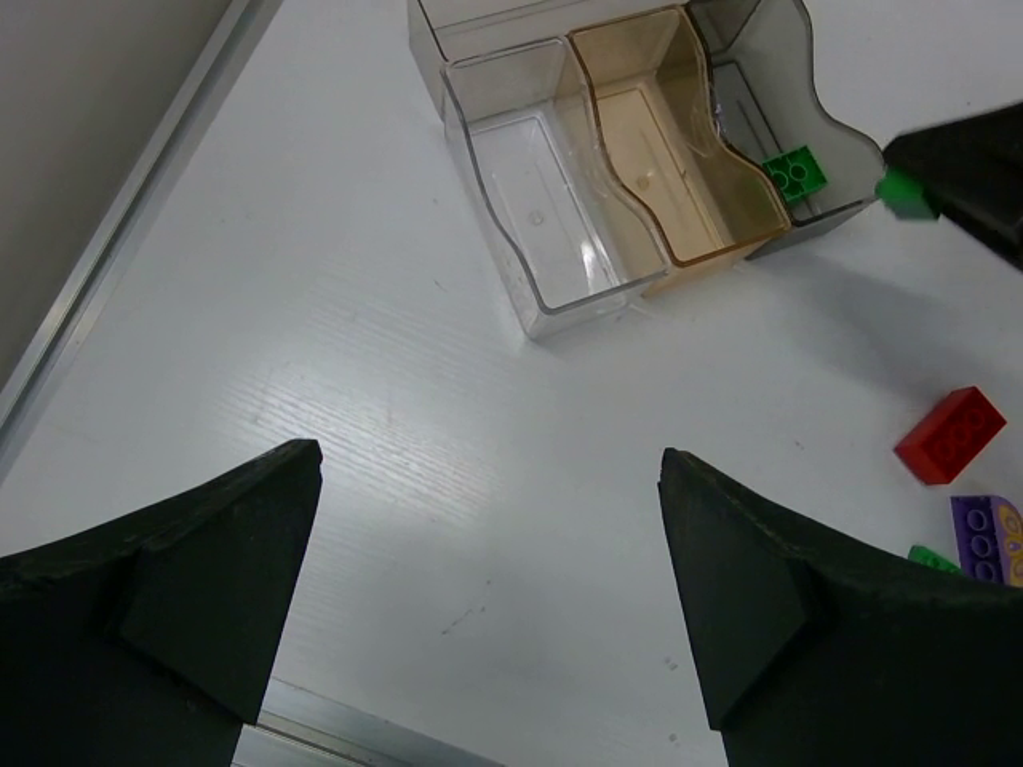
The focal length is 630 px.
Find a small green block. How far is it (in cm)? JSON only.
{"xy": [796, 174], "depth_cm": 42.2}
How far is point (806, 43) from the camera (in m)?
0.401
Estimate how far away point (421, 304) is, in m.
0.390
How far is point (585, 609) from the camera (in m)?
0.367
